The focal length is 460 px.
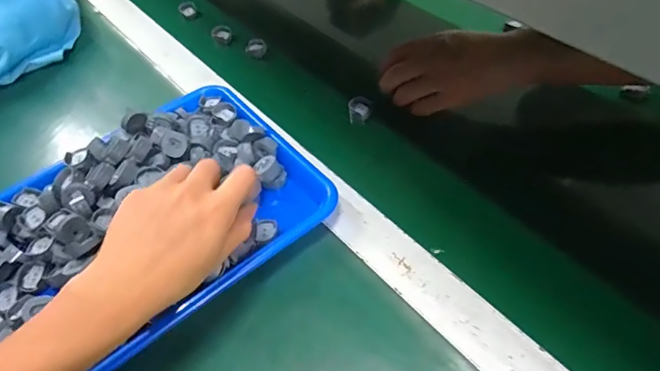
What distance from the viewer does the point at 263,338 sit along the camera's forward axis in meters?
0.38

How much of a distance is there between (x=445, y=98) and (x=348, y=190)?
14.4 centimetres

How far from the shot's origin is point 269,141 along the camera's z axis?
0.49m

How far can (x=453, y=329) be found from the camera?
37.6cm

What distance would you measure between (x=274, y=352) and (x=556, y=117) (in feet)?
1.47

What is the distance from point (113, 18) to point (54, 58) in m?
0.12

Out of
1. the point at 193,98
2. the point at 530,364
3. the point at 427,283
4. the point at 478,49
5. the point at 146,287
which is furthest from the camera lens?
the point at 193,98

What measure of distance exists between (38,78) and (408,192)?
1.809 ft

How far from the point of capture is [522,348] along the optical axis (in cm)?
36.1

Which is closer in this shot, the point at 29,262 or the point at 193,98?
the point at 29,262

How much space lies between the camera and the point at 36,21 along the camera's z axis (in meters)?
0.63

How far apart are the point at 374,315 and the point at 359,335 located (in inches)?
0.85

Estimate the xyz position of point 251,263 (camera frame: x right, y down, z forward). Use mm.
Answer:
(-69, 69, 400)

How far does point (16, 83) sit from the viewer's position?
2.116 feet

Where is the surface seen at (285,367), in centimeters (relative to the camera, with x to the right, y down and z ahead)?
(-3.6, 14.6, 36.6)

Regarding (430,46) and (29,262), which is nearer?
(29,262)

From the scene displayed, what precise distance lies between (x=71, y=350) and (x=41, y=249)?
0.647 ft

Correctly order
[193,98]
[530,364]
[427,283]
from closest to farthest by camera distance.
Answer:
[530,364] < [427,283] < [193,98]

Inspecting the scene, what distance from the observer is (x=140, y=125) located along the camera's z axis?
18.90 inches

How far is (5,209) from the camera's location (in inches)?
17.23

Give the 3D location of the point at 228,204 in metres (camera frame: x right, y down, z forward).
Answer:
(-0.075, 0.014, 0.334)

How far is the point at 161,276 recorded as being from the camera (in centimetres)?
30.3

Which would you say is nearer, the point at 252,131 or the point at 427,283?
the point at 427,283
